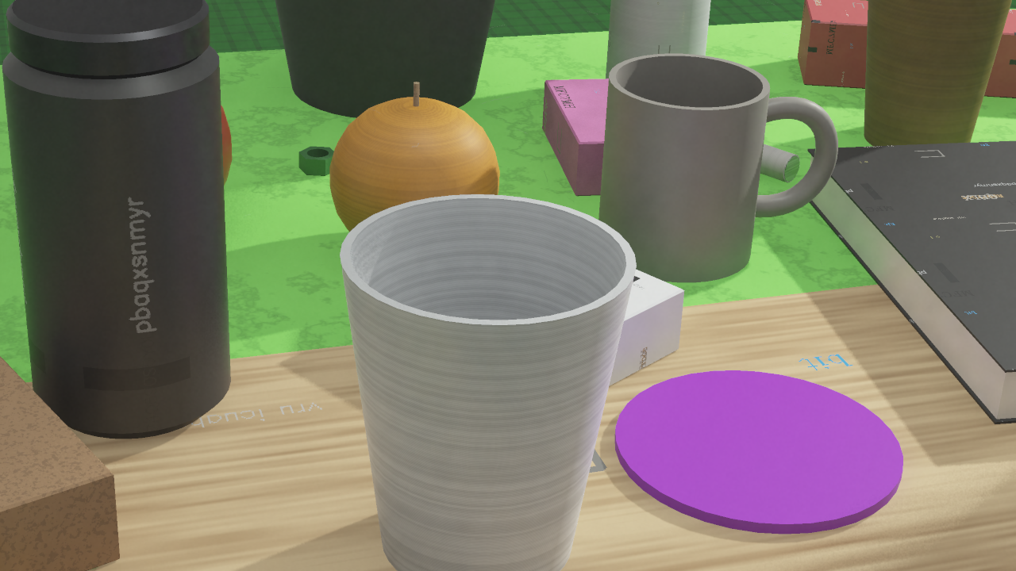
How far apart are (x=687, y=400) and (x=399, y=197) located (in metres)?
0.152

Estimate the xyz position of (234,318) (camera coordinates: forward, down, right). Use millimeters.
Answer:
(702, 13, -110)

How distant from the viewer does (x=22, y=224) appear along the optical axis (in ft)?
1.935

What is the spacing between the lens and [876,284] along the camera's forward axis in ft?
2.473

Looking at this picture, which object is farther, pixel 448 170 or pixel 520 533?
pixel 448 170

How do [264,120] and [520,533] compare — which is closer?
[520,533]

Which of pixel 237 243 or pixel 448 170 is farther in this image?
pixel 237 243

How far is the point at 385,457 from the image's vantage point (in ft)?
1.741

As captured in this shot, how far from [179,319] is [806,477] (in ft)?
0.735

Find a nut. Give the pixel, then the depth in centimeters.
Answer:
(316, 160), 82.9 centimeters

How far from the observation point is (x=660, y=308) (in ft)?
2.203

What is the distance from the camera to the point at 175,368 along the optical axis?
0.606 m

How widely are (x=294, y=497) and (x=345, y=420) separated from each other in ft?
0.172

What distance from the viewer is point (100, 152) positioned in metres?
0.561

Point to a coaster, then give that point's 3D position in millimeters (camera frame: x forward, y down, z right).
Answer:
(759, 452), at (620, 60, 90)

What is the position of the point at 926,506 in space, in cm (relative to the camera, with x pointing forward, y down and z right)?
(60.1, 7.6, 14.5)

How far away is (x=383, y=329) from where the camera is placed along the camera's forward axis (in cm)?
50.0

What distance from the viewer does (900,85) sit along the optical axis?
2.843ft

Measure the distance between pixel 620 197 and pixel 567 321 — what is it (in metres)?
0.258
